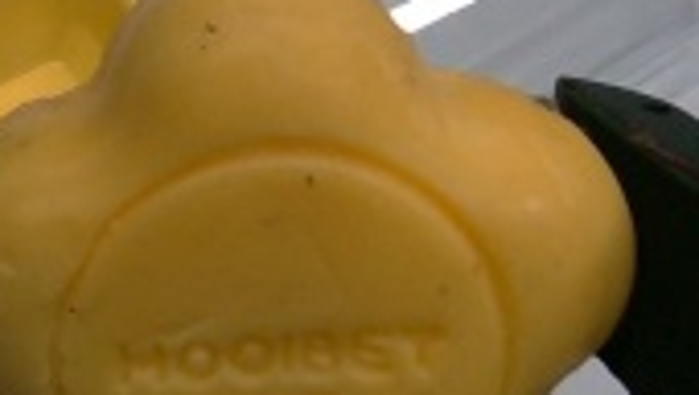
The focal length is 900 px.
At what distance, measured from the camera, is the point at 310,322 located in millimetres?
66

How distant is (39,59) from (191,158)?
0.149 m

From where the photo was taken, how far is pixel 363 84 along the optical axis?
0.211ft

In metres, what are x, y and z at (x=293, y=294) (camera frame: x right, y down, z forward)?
(-0.004, 0.007, 0.065)

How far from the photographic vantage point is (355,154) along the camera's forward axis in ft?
0.207

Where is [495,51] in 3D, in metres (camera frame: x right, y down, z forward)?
(0.037, -0.038, 0.240)

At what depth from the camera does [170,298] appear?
64 mm

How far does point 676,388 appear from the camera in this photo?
8.5cm

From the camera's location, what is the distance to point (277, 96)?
62 mm

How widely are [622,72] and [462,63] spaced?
0.139 feet

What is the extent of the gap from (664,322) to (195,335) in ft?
0.140

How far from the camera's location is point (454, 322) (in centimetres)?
6.8

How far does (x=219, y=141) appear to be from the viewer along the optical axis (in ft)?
0.203

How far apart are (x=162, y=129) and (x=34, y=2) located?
141 mm

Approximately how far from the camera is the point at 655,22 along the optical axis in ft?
0.840

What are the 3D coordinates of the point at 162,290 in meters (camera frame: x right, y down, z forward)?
(-0.013, 0.007, 0.063)
